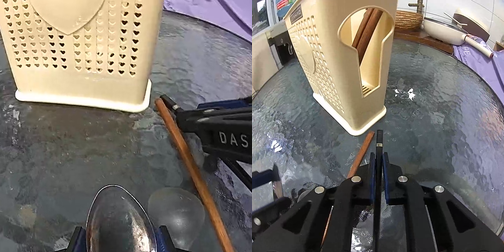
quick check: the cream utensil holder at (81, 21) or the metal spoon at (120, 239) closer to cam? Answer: the metal spoon
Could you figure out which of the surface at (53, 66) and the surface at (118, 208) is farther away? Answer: the surface at (53, 66)
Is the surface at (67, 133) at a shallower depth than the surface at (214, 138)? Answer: no
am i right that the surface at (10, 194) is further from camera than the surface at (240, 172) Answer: no
